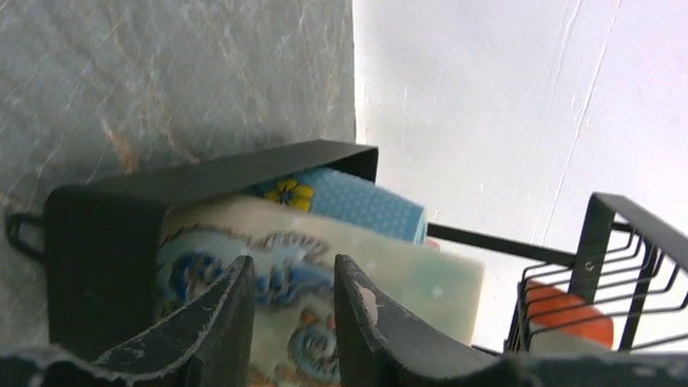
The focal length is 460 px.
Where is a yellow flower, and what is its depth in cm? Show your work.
Pixel: (292, 193)
Opposite edges: (276, 188), (311, 198)
Apparent span = √((311 − 276)² + (198 − 188)²) = 36 px
Actual span ≈ 2.0 cm
Distance = focal length × actual span ÷ apparent span = 460 × 2.0 ÷ 36 = 25.6 cm
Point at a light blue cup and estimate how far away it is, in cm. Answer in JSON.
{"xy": [323, 191], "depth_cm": 25.0}
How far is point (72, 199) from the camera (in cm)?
16.0
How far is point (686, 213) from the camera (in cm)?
48.9
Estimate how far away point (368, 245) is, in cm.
17.2
